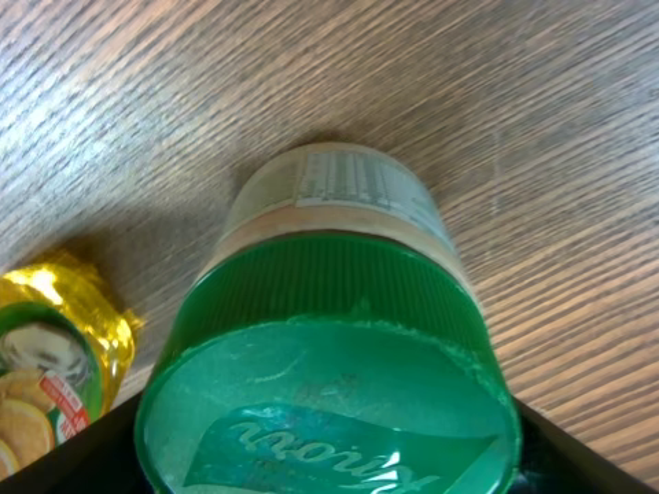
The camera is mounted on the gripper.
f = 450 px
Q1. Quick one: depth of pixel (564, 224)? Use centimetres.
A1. 14.4

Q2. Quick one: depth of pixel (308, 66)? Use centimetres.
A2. 12.3

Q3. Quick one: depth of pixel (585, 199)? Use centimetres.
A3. 14.0

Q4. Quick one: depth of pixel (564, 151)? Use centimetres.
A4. 13.2

